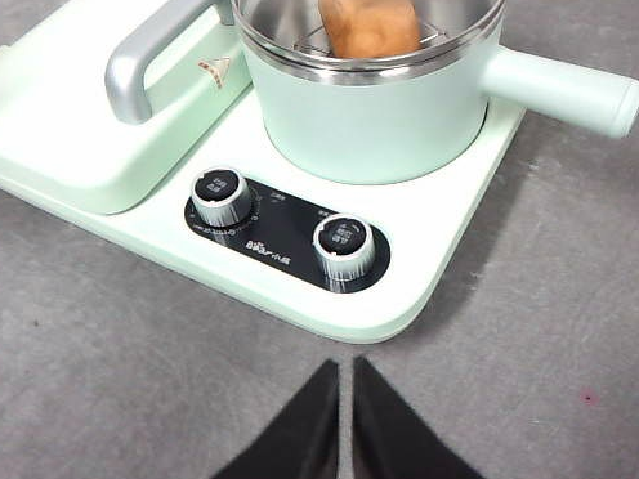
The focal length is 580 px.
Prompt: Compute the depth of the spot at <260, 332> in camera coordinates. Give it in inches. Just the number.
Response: 14.7

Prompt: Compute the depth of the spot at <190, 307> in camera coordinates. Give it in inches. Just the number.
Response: 15.3

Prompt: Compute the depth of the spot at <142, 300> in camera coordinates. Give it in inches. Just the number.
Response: 15.6

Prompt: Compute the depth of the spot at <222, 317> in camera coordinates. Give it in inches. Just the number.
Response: 15.0

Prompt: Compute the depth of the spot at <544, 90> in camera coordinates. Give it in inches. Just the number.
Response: 12.3

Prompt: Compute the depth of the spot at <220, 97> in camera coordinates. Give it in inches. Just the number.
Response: 15.8

